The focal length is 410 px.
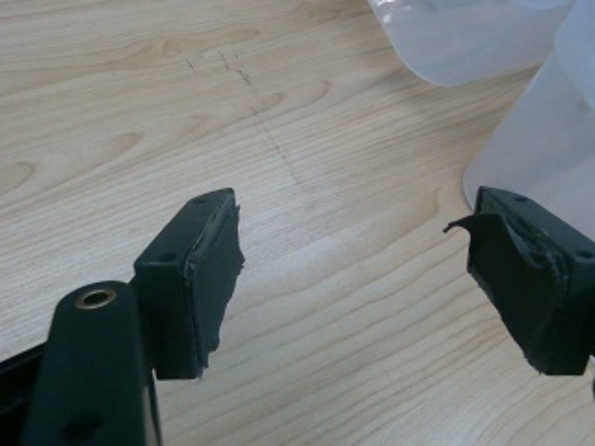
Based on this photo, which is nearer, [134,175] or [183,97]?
[134,175]

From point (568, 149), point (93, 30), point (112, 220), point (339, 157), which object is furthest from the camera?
point (93, 30)

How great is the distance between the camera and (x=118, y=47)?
9.74 inches

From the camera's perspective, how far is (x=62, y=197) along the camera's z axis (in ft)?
0.64

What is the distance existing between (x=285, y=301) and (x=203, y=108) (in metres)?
0.12

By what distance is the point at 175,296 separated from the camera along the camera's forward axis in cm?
7.5

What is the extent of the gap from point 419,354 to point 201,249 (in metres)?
0.13

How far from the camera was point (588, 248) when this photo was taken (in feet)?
0.24

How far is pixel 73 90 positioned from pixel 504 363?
261 mm

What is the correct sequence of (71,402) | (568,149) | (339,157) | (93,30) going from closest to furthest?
(71,402) → (568,149) → (339,157) → (93,30)

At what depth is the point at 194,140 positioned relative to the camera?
0.22 meters

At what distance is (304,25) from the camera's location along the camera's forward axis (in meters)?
0.28

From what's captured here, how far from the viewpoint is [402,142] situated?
0.777 ft

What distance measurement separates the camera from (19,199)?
7.57 inches

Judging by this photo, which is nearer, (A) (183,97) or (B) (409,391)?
(B) (409,391)

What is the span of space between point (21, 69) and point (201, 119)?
3.98 inches

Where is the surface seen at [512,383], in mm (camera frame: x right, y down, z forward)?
(96, 72, 173)

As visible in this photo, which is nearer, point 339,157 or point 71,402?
point 71,402

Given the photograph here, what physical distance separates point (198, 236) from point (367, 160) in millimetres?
160

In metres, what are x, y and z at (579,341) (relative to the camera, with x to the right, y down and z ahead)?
(0.054, 0.023, 0.073)

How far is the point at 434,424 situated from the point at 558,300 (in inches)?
4.49

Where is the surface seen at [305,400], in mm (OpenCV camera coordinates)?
(4, 71, 162)

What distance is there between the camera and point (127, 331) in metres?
0.06
